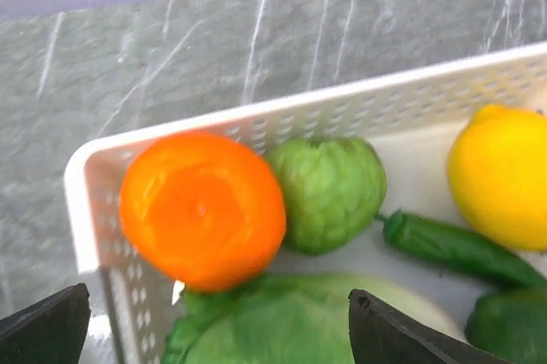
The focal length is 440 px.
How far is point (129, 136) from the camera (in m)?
0.23
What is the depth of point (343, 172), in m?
0.23
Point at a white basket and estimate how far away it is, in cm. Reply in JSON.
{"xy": [404, 82], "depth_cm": 22.2}
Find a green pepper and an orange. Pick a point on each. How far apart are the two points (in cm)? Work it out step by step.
Green pepper: pixel (455, 248), depth ≈ 26.8 cm
Orange: pixel (203, 210), depth ≈ 20.5 cm
Offset across the image ≈ 15.0 cm
Depth offset = 26.8 - 20.5 = 6.3 cm
Distance = √(offset across the image² + depth offset²) = √(15.0² + 6.3²) = 16.3 cm
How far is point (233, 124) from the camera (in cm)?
23.0
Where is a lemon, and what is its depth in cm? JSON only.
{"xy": [516, 174], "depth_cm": 24.1}
